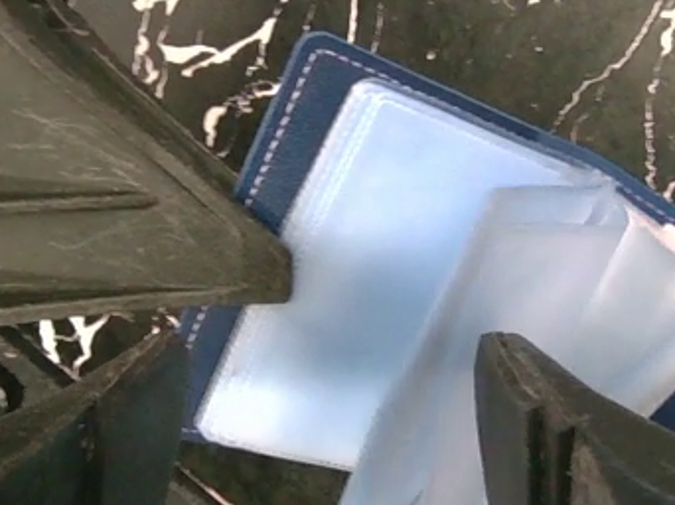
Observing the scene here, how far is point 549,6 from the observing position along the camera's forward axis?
0.608ft

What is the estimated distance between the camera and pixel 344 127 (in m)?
0.15

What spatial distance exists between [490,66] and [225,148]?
8.7cm

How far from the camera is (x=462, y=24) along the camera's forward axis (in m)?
0.20

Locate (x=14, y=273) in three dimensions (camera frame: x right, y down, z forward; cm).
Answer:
(-6.7, 0.4, 16.4)

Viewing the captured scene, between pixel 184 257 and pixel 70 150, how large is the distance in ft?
0.10

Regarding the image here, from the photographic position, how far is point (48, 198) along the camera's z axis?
0.15m

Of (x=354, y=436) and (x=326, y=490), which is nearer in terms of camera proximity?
(x=354, y=436)

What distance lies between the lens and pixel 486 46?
195mm

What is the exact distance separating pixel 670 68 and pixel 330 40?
8.0 centimetres

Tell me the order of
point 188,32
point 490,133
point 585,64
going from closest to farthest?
point 490,133 < point 585,64 < point 188,32

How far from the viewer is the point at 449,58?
0.20 metres

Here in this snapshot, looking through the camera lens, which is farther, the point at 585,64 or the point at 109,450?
the point at 585,64

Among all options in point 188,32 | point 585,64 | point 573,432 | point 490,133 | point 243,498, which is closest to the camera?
point 573,432

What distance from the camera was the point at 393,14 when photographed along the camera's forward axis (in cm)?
20.5

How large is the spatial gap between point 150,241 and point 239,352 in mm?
32

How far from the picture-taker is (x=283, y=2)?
0.22 meters

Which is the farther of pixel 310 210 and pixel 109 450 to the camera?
pixel 310 210

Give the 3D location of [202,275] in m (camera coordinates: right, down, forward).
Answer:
(-0.028, 0.005, 0.164)

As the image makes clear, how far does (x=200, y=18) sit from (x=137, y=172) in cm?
9.6

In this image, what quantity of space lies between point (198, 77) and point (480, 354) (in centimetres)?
14.2

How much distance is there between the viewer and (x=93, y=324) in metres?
0.28

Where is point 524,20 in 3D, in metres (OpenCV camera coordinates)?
(0.046, -0.057, 0.189)
